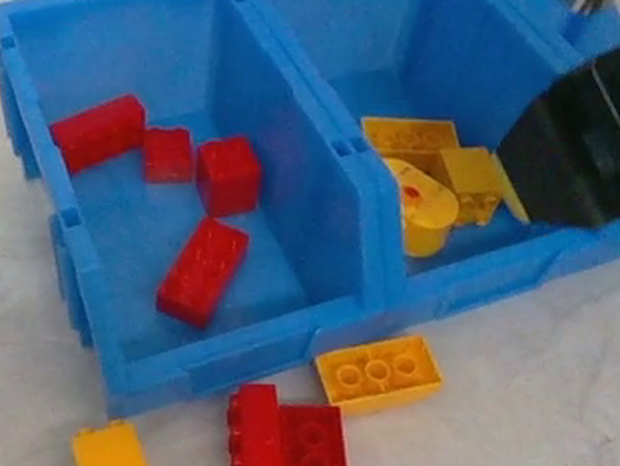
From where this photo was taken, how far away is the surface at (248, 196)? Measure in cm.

Roughly 50.0 cm.

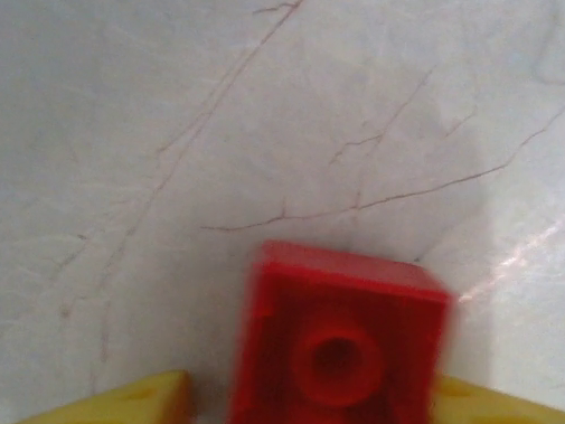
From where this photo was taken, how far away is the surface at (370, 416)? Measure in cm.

Roughly 7.1 cm.

